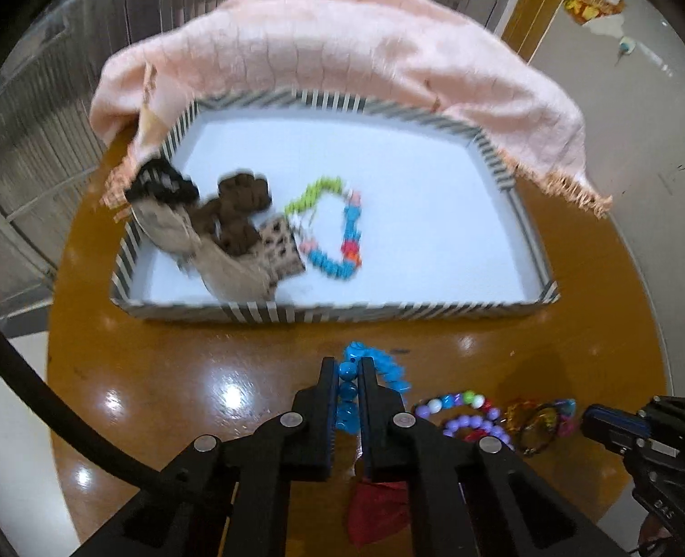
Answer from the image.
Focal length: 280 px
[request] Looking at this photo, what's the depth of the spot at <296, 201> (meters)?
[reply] 0.212
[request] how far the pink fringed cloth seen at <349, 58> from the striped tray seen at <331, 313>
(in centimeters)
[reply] 26.6
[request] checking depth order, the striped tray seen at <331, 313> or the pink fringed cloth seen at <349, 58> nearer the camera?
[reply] striped tray
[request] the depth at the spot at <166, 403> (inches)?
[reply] 5.5
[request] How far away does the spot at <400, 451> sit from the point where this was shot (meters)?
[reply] 0.068
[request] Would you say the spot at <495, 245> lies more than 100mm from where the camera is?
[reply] Yes
